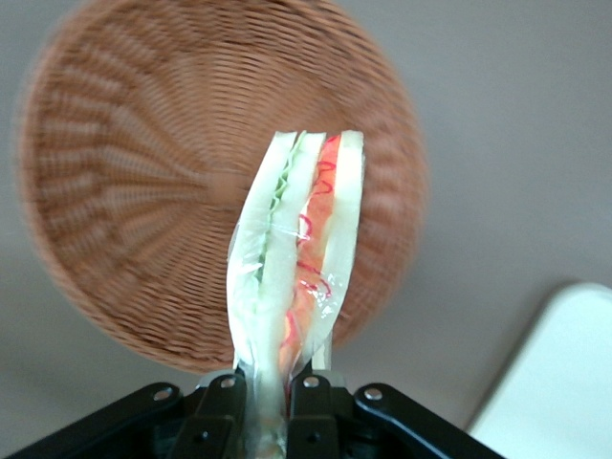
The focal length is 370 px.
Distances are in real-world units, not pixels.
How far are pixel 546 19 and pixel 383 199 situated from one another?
0.185 m

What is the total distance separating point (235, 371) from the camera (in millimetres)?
127

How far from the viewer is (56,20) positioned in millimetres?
295

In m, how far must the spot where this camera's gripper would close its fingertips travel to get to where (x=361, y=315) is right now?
0.125

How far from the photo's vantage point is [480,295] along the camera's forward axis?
0.332m

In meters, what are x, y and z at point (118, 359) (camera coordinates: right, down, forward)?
(-0.187, 0.122, 0.362)

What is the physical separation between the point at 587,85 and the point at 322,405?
1.078 feet

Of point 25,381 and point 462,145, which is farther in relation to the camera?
point 25,381

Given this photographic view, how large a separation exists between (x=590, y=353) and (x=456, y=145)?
0.755ft

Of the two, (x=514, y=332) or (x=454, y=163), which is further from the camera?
(x=514, y=332)

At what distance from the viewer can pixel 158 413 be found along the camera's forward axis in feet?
0.335

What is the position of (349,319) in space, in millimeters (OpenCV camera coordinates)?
(31, 64, 279)

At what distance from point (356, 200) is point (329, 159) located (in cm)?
2.4

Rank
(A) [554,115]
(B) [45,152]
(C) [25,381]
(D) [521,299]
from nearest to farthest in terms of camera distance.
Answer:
(B) [45,152] < (A) [554,115] < (D) [521,299] < (C) [25,381]

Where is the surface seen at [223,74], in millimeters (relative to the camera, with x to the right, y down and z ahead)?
(-66, -124, 285)

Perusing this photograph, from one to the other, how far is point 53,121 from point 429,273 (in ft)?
1.054

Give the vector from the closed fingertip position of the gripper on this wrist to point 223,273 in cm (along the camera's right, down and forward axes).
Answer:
(-6.1, -1.9, 15.7)

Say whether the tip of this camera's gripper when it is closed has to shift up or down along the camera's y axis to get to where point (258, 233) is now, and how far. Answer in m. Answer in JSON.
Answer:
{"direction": "up", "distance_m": 0.053}

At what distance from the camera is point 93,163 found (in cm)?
30.1

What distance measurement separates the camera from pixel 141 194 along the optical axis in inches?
12.15

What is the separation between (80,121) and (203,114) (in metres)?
0.092

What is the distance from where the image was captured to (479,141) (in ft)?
0.992

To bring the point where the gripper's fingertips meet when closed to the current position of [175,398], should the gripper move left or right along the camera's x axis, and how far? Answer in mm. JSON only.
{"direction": "left", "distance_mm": 27}

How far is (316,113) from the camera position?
0.289 m

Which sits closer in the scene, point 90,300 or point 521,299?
point 90,300

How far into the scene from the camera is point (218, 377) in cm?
12.0

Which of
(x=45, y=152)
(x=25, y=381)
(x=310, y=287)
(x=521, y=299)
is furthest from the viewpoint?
(x=25, y=381)
